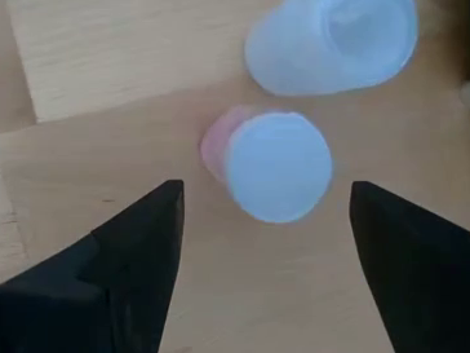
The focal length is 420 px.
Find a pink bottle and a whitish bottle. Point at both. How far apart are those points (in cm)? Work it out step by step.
Pink bottle: pixel (265, 162), depth ≈ 9.9 cm
Whitish bottle: pixel (338, 27), depth ≈ 10.4 cm
Offset in the image plane ≈ 3.8 cm
Depth offset = 10.4 - 9.9 = 0.5 cm
Straight-line distance = √(offset in the image plane² + depth offset²) = √(3.8² + 0.5²) = 3.8 cm
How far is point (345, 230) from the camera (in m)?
0.170
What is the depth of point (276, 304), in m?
0.165
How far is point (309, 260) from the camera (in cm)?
16.8
